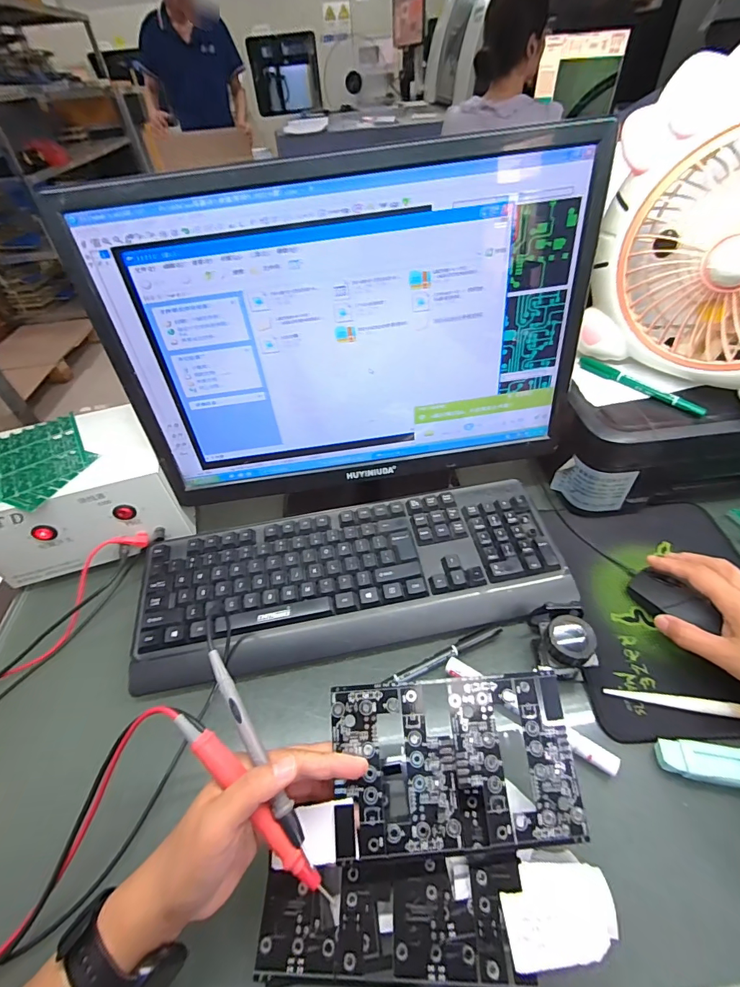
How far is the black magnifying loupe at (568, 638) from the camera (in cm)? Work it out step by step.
Edge pixels: (563, 609), (564, 678)
Actual size ≈ 6.2 cm
Size in the image = sqrt((564 - 563)^2 + (678 - 609)^2) = 69 px
Focal length ≈ 420 px
Distance from the camera = focal length * actual size / size in the image = 420 * 6.2 / 69 = 37.7 cm
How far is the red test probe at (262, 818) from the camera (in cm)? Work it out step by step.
Edge pixels: (180, 713), (336, 910)
Actual size ≈ 15.4 cm
Size in the image = sqrt((336 - 180)^2 + (910 - 713)^2) = 251 px
Distance from the camera = focal length * actual size / size in the image = 420 * 15.4 / 251 = 25.8 cm
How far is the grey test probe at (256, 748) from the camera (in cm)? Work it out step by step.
Edge pixels: (213, 647), (299, 847)
Actual size ≈ 14.3 cm
Size in the image = sqrt((299 - 213)^2 + (847 - 647)^2) = 218 px
Distance from the camera = focal length * actual size / size in the image = 420 * 14.3 / 218 = 27.6 cm
